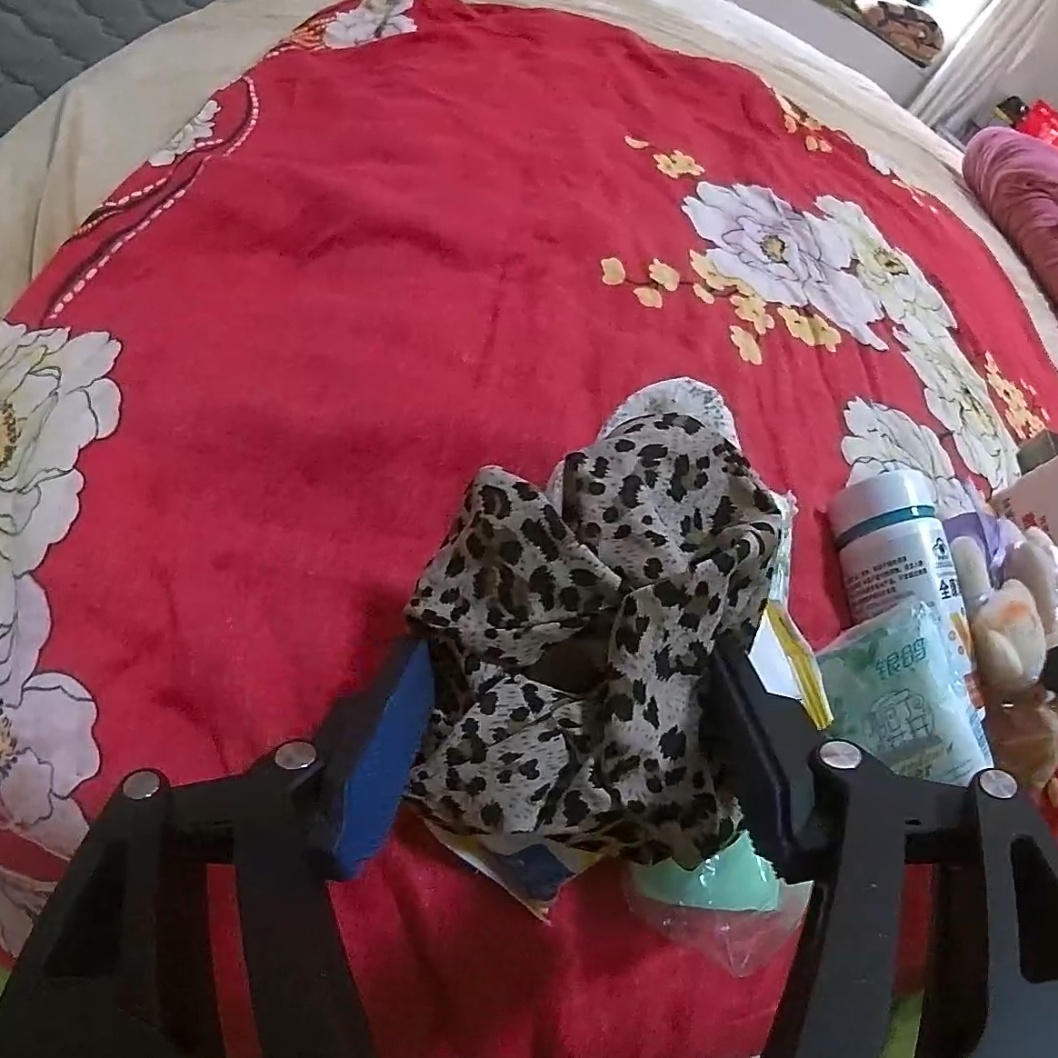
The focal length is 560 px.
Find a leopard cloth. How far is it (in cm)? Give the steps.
Pixel: (594, 604)
Opposite edges: (410, 603), (712, 645)
Size in the image = √((712 − 410)² + (645 − 603)²) = 305 px
Physical size ≈ 6.2 cm
Depth = focal length × physical size / size in the image = 560 × 6.2 / 305 = 11.4 cm
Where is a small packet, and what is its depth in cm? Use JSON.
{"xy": [531, 863], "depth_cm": 11.2}
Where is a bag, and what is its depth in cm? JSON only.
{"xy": [708, 877], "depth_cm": 11.1}
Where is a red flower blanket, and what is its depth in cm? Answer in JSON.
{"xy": [367, 259], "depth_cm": 20.8}
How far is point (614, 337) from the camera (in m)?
0.23
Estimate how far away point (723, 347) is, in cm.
25.4
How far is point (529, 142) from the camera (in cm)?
29.5
